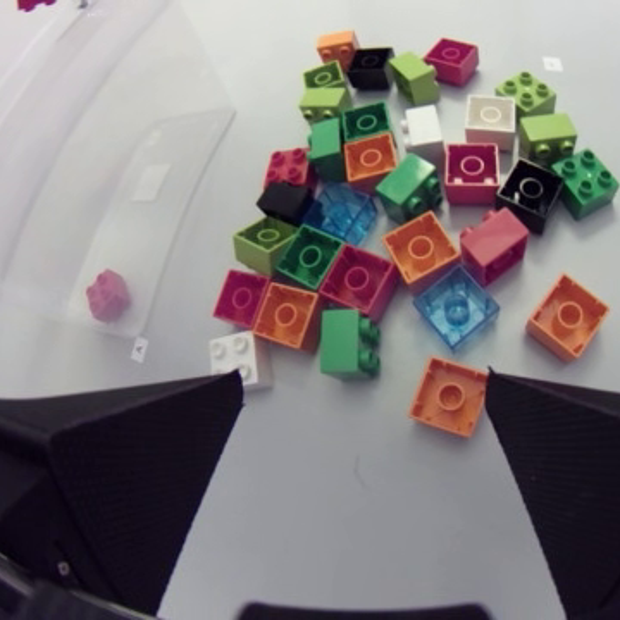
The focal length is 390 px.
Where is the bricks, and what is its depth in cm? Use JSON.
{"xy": [414, 190], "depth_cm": 20.7}
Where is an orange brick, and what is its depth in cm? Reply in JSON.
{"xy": [448, 395], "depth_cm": 18.2}
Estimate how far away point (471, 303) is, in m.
0.194
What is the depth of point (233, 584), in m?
0.180
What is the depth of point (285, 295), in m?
0.224
